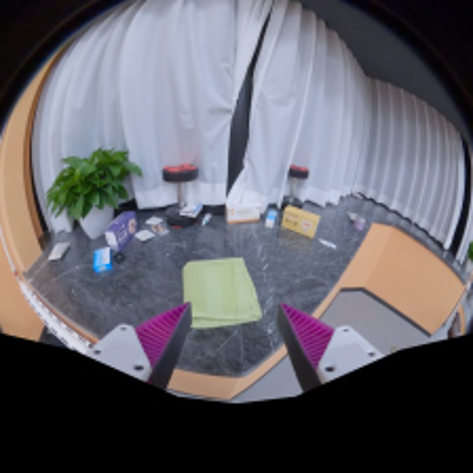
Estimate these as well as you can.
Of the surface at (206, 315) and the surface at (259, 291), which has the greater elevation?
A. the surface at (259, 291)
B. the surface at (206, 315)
B
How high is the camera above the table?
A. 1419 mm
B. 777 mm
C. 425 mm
C
